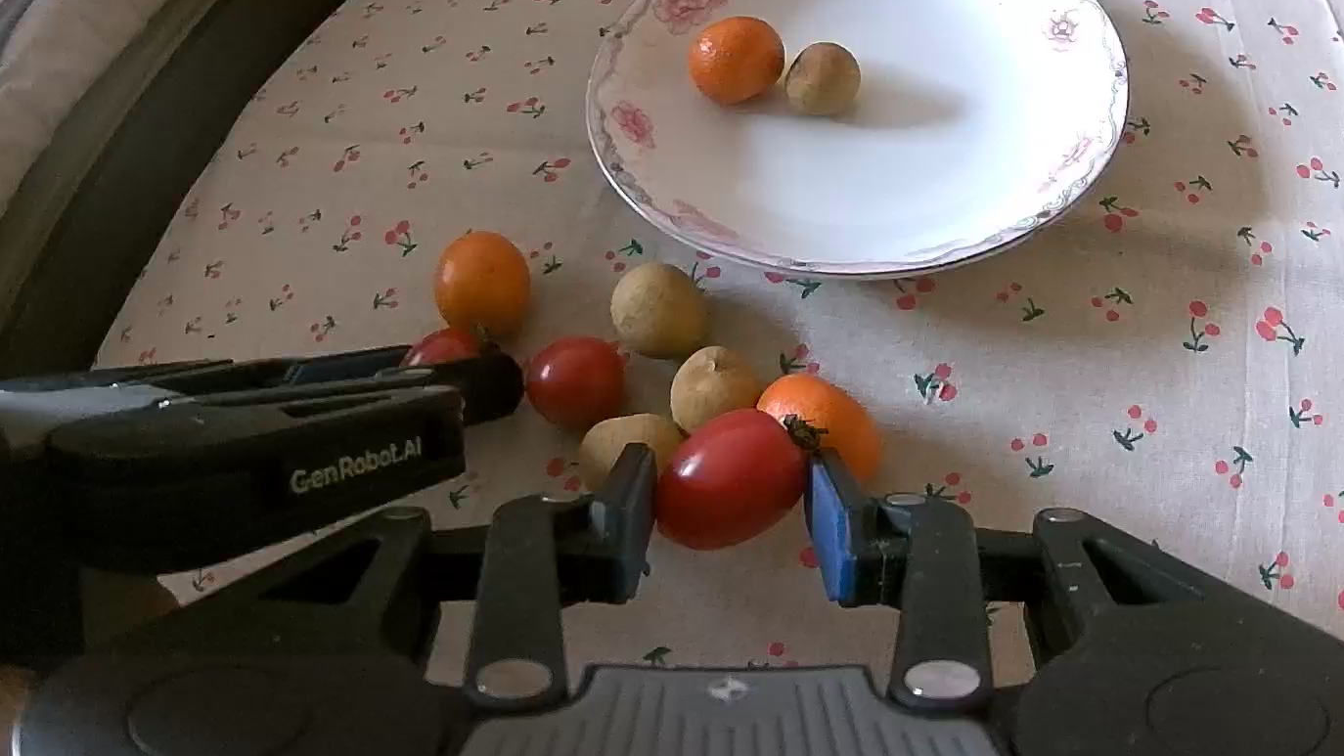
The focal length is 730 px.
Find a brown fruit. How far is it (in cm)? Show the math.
Pixel: (823, 79)
Opposite edges: (783, 77), (860, 82)
Size in pixels = sqrt((860 - 783)^2 + (82 - 77)^2) = 77 px
True size: about 2.7 cm
Distance from the camera = focal length * true size / size in pixels = 730 * 2.7 / 77 = 25.6 cm
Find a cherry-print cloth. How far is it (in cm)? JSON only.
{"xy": [1209, 359], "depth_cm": 18.5}
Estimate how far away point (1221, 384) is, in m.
0.18
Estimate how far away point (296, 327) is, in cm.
26.3
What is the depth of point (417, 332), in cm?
25.1
